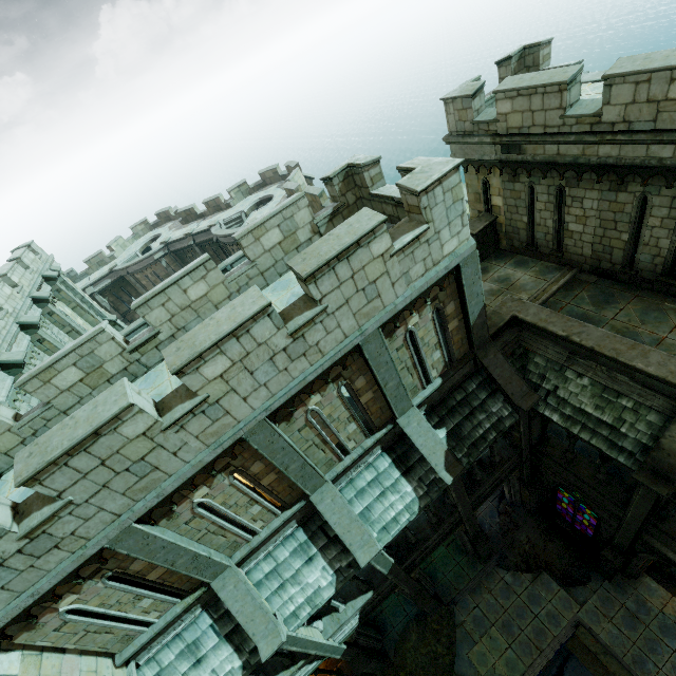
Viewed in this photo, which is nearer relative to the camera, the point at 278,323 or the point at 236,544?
the point at 278,323

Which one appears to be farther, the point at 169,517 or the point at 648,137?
the point at 648,137

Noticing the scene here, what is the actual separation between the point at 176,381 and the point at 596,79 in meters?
15.5

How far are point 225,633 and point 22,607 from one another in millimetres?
4979

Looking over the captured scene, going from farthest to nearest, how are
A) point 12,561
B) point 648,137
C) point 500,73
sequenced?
point 500,73, point 648,137, point 12,561

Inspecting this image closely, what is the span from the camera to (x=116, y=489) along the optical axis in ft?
20.2

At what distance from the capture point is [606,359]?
916cm

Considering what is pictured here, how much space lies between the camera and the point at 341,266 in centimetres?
655

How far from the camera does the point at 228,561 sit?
28.7 feet

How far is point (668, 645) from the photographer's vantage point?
39.8ft

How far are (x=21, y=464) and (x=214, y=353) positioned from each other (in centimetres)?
341

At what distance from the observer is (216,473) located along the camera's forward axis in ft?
24.2

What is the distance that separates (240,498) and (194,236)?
31520 millimetres

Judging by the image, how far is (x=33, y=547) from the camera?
5809 mm

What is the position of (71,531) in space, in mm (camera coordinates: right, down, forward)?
(-4768, 3465, 6043)

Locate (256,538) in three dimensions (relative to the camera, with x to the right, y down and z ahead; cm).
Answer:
(-219, 535, 903)

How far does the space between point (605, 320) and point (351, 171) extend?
8786 millimetres

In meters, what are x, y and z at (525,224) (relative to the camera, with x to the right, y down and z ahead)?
(6.92, -4.19, 12.47)

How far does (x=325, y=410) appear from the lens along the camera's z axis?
8.39 meters

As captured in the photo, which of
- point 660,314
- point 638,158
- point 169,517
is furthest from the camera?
point 660,314

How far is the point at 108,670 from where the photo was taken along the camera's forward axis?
8.14 meters

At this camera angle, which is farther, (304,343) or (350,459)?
(350,459)

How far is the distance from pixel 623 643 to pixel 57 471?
19.0 m
